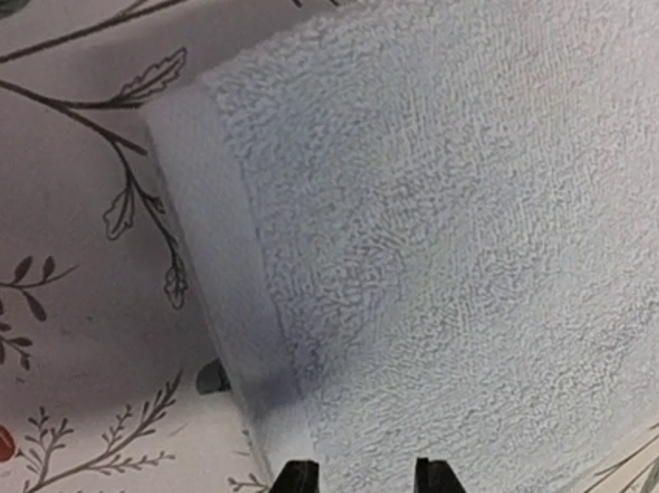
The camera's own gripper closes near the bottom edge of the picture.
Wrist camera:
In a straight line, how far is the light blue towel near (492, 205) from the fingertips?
2.8 in
